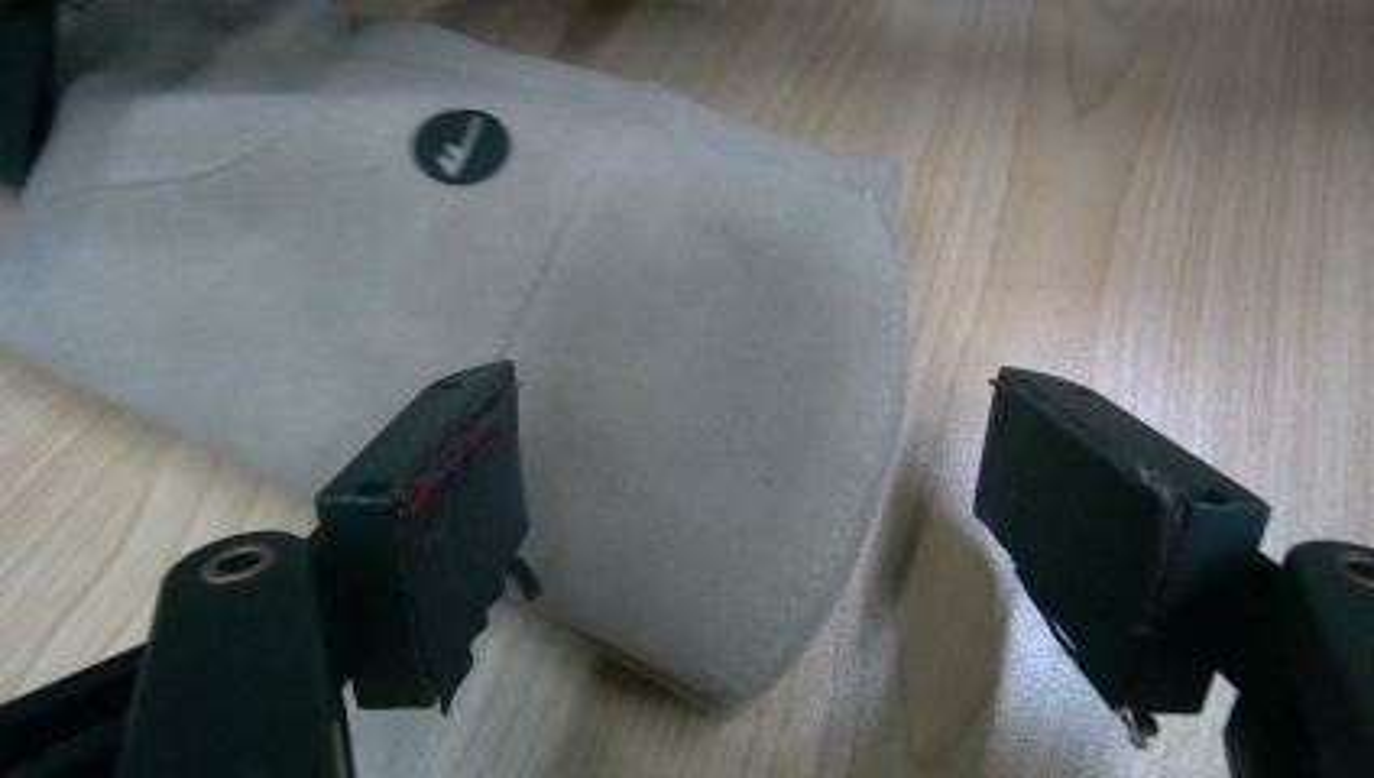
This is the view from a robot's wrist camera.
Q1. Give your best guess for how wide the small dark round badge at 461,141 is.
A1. 14 millimeters

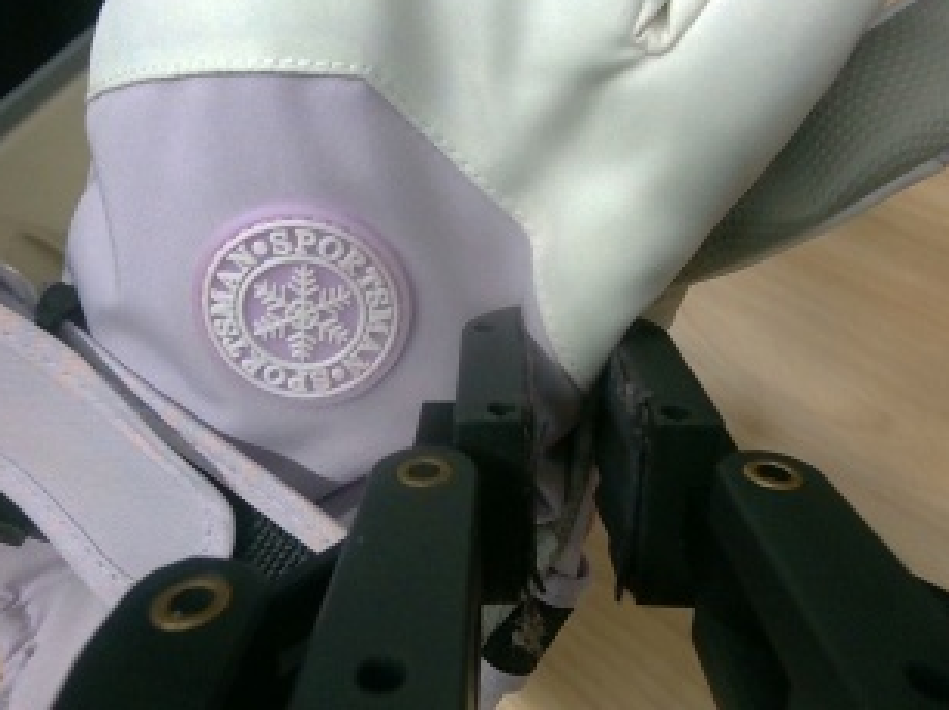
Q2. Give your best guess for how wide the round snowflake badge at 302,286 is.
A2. 26 millimeters

